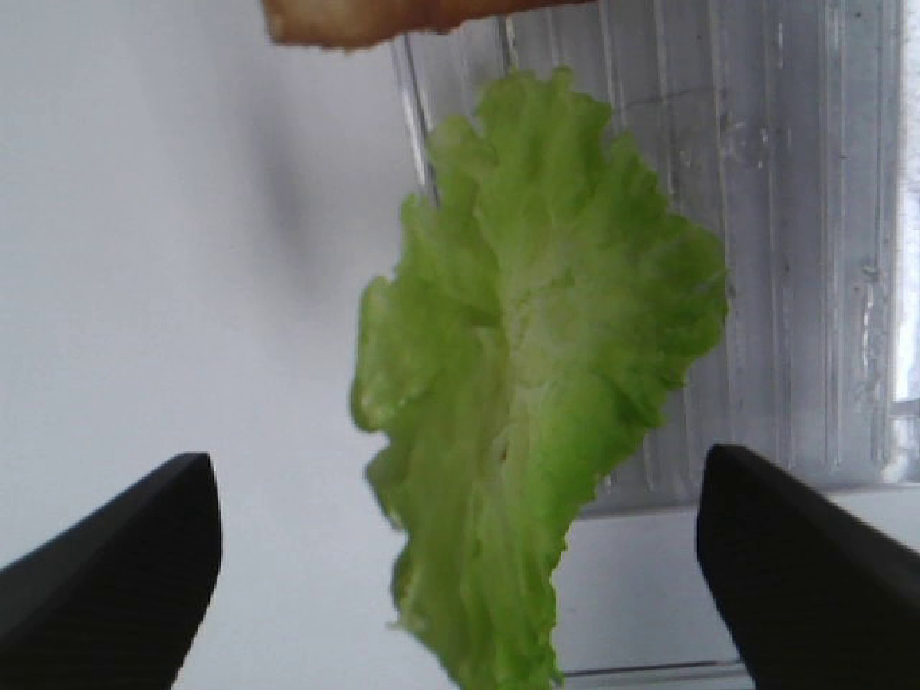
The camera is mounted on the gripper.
If a scanner swept across the photo starting from its right edge, which would it reach first, the bread located at 355,32 or the green lettuce leaf located at 548,305?
Options: the green lettuce leaf | the bread
-> the green lettuce leaf
If a photographer sorted just the green lettuce leaf located at 548,305 and the bread located at 355,32 into near and far layers, would the green lettuce leaf located at 548,305 go in the background or the foreground?
Options: the foreground | the background
-> the background
In a mirror-image copy of this photo, is the bread located at 355,32 to the right or left of the green lettuce leaf located at 548,305?
Options: right | left
-> right
Turn the image a quarter turn anticlockwise: which of the bread located at 355,32 or the green lettuce leaf located at 548,305 is then nearer the right-hand edge?
Options: the bread | the green lettuce leaf
-> the green lettuce leaf
Dragging both straight at the camera, does the bread located at 355,32 reach it after the green lettuce leaf located at 548,305?
Options: yes | no
-> no
